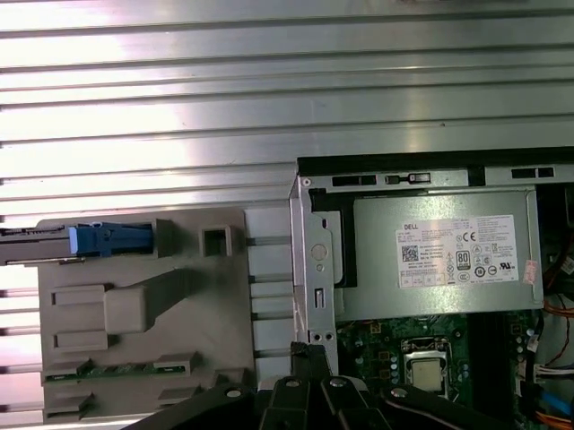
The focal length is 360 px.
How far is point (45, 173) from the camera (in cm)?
37.6
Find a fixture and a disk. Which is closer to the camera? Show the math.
Fixture: pixel (180, 313), depth ≈ 36.9 cm
Disk: pixel (108, 240), depth ≈ 25.1 cm
Compare the depths: 25.1 < 36.9
Answer: disk
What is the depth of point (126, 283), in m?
0.37
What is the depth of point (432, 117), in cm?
38.9
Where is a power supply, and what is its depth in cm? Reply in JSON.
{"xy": [439, 260], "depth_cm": 22.3}
